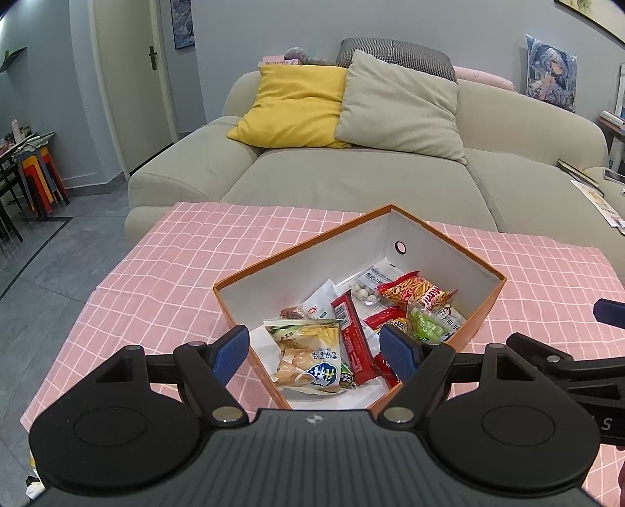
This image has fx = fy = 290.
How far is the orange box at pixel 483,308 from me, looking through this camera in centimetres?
about 29.0 centimeters
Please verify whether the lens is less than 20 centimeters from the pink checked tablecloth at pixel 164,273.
no
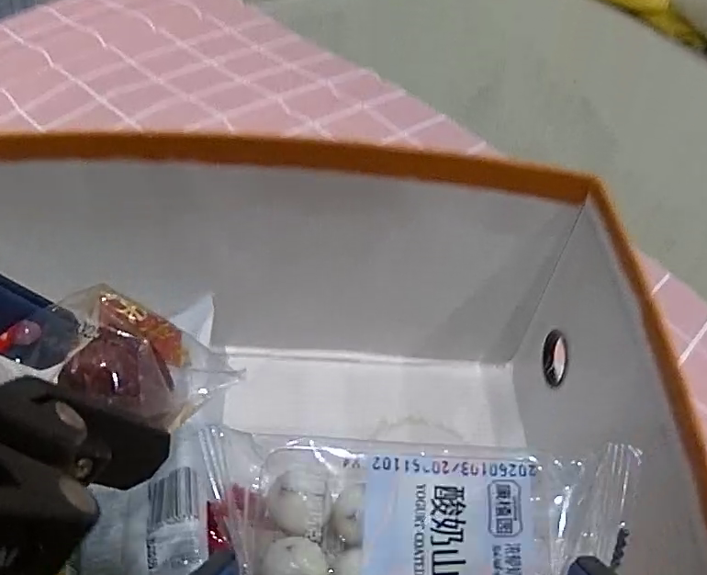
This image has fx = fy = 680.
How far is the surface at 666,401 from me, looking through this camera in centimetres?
about 18.2 centimeters
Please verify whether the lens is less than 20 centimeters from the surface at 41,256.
no
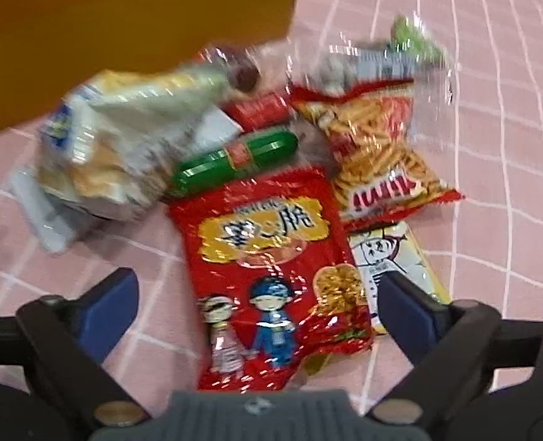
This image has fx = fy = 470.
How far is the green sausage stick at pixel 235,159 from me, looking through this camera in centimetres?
about 26.6 centimeters
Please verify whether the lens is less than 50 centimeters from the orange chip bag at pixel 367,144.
yes
